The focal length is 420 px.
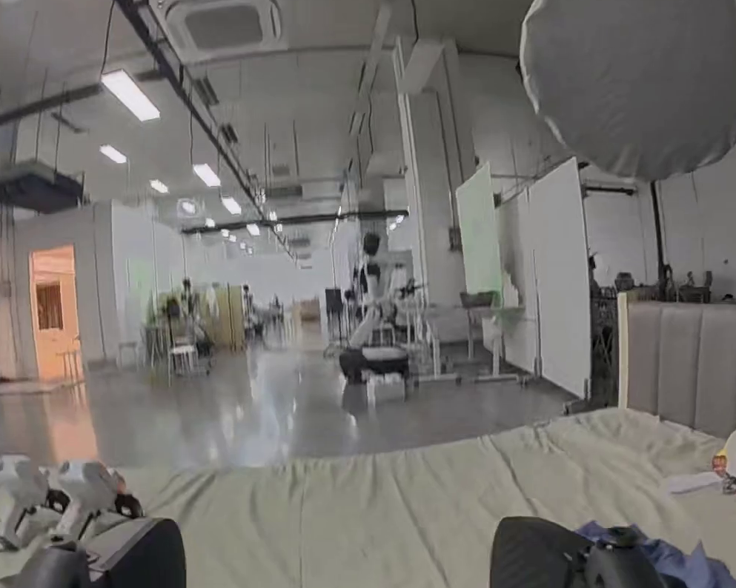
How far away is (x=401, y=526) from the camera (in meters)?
0.714

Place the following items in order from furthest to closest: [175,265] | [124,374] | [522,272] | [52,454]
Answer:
[175,265] → [124,374] → [522,272] → [52,454]

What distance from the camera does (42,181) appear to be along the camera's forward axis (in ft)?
17.067

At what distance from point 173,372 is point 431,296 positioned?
3.784 meters

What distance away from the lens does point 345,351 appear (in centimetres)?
433.6

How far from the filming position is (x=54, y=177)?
5391 mm

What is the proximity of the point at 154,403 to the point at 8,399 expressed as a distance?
101.93 inches

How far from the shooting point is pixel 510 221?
13.634 ft

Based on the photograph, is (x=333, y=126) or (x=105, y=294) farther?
(x=333, y=126)

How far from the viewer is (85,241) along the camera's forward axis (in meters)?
6.121

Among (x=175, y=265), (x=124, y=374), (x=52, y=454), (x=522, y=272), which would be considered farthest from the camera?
(x=175, y=265)

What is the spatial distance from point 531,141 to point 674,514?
7.057m

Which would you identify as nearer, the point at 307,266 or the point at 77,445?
the point at 77,445

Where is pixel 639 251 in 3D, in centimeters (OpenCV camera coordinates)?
(598.4, -105.1, 809.4)

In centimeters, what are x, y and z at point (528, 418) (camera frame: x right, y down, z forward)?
(113.1, 85.0, 272.4)

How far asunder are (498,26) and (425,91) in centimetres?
161.7

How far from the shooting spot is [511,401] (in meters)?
3.208

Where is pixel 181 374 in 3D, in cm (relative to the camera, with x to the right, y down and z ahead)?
(-257.7, 108.6, 534.6)

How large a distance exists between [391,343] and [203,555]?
4028 mm

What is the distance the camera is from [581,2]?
38.12 inches

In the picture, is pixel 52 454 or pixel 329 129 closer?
pixel 52 454

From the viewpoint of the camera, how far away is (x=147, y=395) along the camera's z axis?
14.249 ft

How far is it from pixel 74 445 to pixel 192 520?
9.176ft
